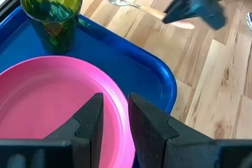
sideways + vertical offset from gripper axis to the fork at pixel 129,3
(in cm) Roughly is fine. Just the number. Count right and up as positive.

[+6, +5]

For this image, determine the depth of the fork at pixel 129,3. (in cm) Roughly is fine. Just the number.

44

